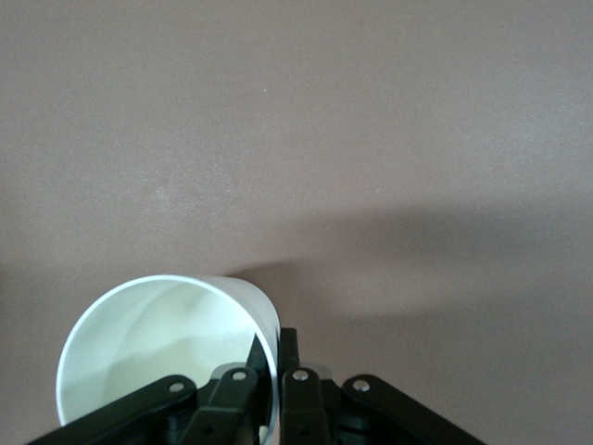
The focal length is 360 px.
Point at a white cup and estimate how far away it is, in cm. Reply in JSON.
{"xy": [157, 326], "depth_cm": 16.7}
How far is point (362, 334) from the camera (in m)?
0.200
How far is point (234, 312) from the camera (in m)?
0.192
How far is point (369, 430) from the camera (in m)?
0.104
